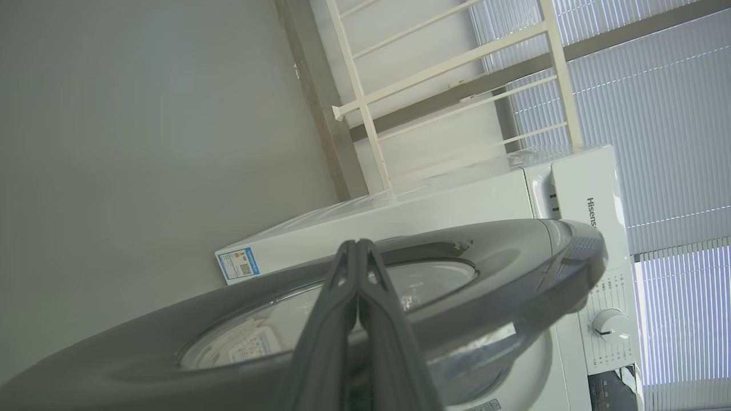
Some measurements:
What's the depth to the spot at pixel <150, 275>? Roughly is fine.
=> Maybe 52 cm.
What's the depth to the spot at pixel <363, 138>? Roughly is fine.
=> 123 cm.
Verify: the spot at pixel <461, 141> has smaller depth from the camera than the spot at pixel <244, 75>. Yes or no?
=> No
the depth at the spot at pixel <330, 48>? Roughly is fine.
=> That's 121 cm.
